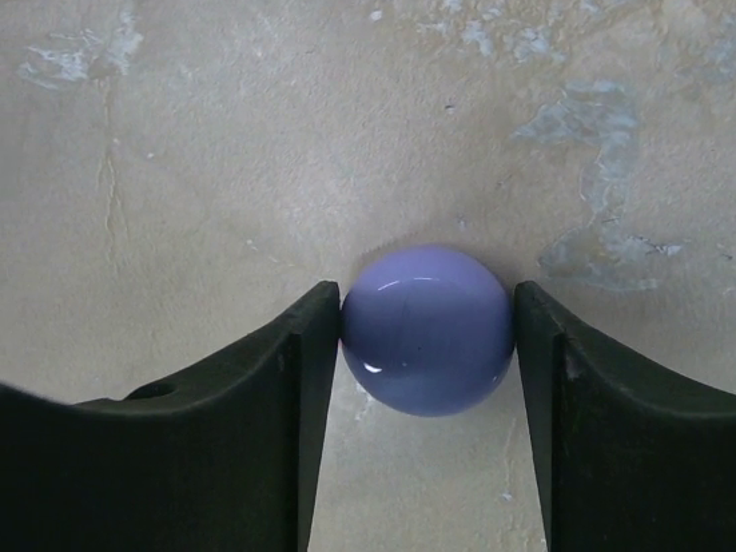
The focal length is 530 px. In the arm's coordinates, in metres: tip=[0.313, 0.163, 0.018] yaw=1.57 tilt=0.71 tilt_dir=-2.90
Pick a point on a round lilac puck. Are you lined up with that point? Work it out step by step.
Round lilac puck: at (426, 332)
Where the gripper would land if it went straight down: (428, 294)
Offset right in the picture ≈ 0.003 m
Offset up in the picture ≈ -0.005 m
Picture right, in the arm's axes = (cos(yaw), sin(yaw)) = (cos(1.57), sin(1.57)) = (0.001, 1.000)
Picture up, in the arm's axes = (-sin(yaw), cos(yaw)) = (-1.000, 0.001)
Move = offset right × picture right + offset up × picture up = 0.003 × (0.001, 1.000) + (-0.005) × (-1.000, 0.001) = (0.005, 0.003) m
Target = tip + move = (0.313, 0.163) + (0.005, 0.003) = (0.318, 0.166) m
Length of the move = √(0.005² + 0.003²) = 0.006 m
Lined up (within 0.02 m)? 0.006 < 0.02, so yes
